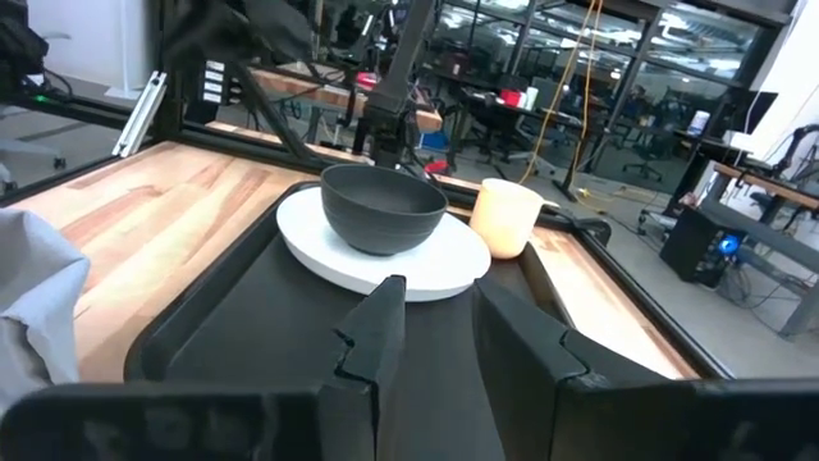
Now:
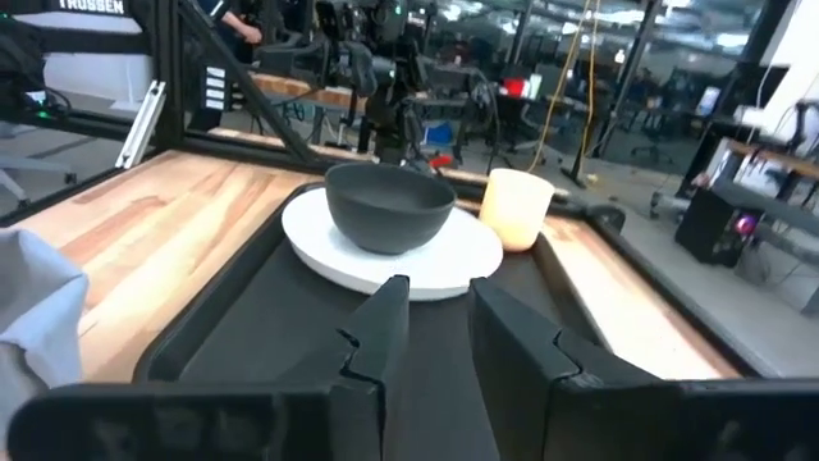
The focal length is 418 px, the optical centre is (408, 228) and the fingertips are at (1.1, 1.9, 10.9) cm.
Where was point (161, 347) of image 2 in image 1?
[153, 334]
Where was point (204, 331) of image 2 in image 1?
[196, 320]
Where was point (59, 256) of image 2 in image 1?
[61, 239]
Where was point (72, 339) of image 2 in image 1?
[69, 320]
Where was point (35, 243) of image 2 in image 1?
[38, 225]
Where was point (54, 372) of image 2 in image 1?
[51, 350]
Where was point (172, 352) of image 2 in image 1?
[163, 340]
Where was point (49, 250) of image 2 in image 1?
[52, 232]
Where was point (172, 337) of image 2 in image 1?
[164, 325]
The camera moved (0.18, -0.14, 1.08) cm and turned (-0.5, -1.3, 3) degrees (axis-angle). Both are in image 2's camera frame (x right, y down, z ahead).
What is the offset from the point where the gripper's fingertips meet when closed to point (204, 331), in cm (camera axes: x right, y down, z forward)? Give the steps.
Same point in image 1: (196, 320)
Lens distortion: small
Corrected for the turn = (196, 320) rotated by (0.5, 1.3, -3) degrees = (213, 326)
Disparity in x = 213 - 204 = 9 px, too small to triangulate
Estimated depth ≈ 31.4 cm
Right of the camera ≈ -15.5 cm
Down from the camera ≈ 7.7 cm
From the fingertips = (right, down, depth) - fingertips = (-15.5, 7.7, 31.4) - (1.1, 1.9, 10.9) = (-16.6, 5.8, 20.5) cm
Between the fingers? no
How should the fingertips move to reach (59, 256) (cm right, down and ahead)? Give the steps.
Same point in image 1: (61, 239)
Lens distortion: small
Corrected for the turn = (61, 239) rotated by (0.5, 1.3, -3) degrees = (78, 253)
Disparity in x = 78 - 59 = 19 px
Pixels from centre = 78 - 408 = -330 px
Depth = (focal length · move right - pixels from centre · move ahead) / disparity = (418 · 0.18 - (-330) · 1.08) / 19 = (75.24 - (-356.4)) / 19 = 431.64 / 19 = 22.7 cm
Right of the camera ≈ -19.3 cm
Down from the camera ≈ 1.5 cm
From the fingertips = (right, down, depth) - fingertips = (-19.3, 1.5, 22.7) - (1.1, 1.9, 10.9) = (-20.4, -0.4, 11.8) cm
Between the fingers? no
